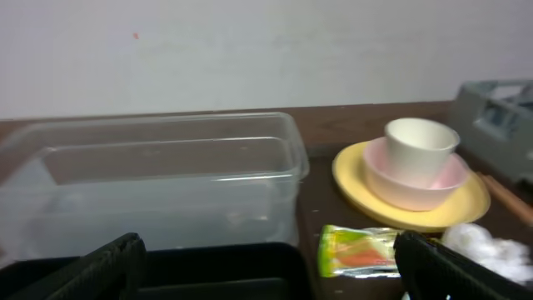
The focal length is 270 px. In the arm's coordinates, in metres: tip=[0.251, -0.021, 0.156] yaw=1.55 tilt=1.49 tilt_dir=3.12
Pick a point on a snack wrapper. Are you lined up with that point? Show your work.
Snack wrapper: pixel (356, 251)
Where the gripper would land if it went straight down: below the picture
Offset right in the picture ~ 0.091 m
Offset up in the picture ~ 0.118 m
Picture right, in the arm's axes = (cos(yaw), sin(yaw)) = (cos(1.55), sin(1.55)) = (0.021, 1.000)
Picture up, in the arm's axes = (-sin(yaw), cos(yaw)) = (-1.000, 0.021)
Move = offset right * picture right + offset up * picture up = 0.091 * (0.021, 1.000) + 0.118 * (-1.000, 0.021) = (-0.116, 0.093) m
Target = tip + move = (0.251, -0.021) + (-0.116, 0.093) = (0.135, 0.072) m
Length of the move = sqrt((-0.116)**2 + 0.093**2) = 0.149 m
Lined up (within 0.02 m)? 0.149 >= 0.02, so no
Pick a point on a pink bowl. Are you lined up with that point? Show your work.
Pink bowl: pixel (419, 199)
Where the gripper would land if it went straight down: below the picture
Offset right in the picture ~ 0.172 m
Offset up in the picture ~ 0.171 m
Picture right, in the arm's axes = (cos(yaw), sin(yaw)) = (cos(1.55), sin(1.55)) = (0.021, 1.000)
Picture up, in the arm's axes = (-sin(yaw), cos(yaw)) = (-1.000, 0.021)
Move = offset right * picture right + offset up * picture up = 0.172 * (0.021, 1.000) + 0.171 * (-1.000, 0.021) = (-0.167, 0.176) m
Target = tip + move = (0.251, -0.021) + (-0.167, 0.176) = (0.084, 0.155) m
Length of the move = sqrt((-0.167)**2 + 0.176**2) = 0.243 m
Lined up (within 0.02 m)? 0.243 >= 0.02, so no
